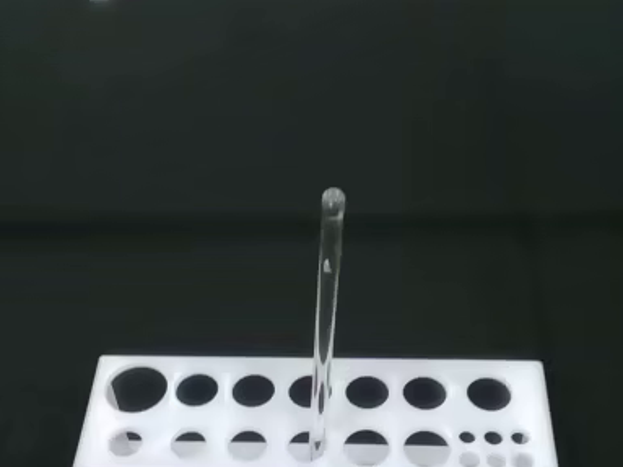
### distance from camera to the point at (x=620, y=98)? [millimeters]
That's 795 millimeters.

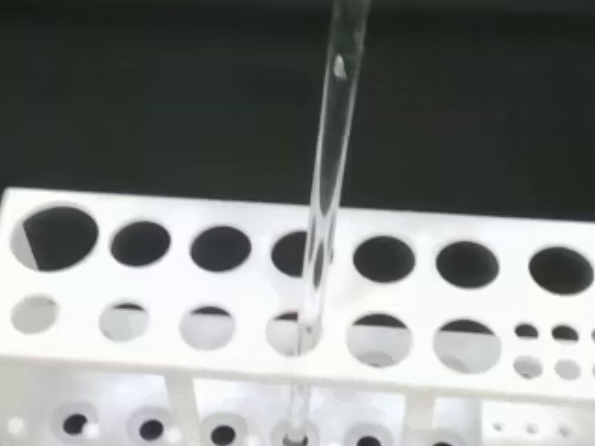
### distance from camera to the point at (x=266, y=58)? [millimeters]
That's 572 millimeters.

